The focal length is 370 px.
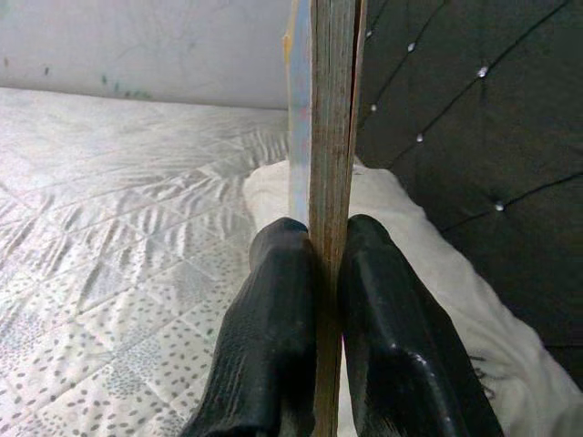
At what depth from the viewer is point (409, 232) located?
565mm

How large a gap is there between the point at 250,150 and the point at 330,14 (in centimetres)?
108.6

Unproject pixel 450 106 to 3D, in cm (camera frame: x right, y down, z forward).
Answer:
(33.3, -22.6, 76.6)

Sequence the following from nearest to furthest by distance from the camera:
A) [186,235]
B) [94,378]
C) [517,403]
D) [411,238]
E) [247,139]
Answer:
[517,403], [94,378], [411,238], [186,235], [247,139]

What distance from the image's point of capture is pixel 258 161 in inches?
42.75

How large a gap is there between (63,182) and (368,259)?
94.7 cm

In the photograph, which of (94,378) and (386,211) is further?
(386,211)

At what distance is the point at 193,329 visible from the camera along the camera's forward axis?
55.3 cm

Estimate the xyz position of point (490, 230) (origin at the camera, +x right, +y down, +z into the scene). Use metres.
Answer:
(0.361, 0.028, 0.664)

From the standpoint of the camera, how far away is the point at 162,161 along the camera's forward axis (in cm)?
100.7

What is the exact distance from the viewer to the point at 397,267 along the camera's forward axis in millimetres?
73

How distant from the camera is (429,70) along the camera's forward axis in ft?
2.73

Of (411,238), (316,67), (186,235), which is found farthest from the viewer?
(186,235)

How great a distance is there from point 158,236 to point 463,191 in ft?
2.01

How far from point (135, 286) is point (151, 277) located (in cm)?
3.2

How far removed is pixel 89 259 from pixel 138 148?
1.609ft

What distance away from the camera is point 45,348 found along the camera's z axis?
49.4 cm

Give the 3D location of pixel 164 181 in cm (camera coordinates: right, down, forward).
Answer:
(-31.5, -8.4, 91.8)

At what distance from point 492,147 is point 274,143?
0.70m

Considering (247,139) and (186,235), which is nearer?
(186,235)

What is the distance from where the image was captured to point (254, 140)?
1213 millimetres

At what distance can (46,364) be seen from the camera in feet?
1.56
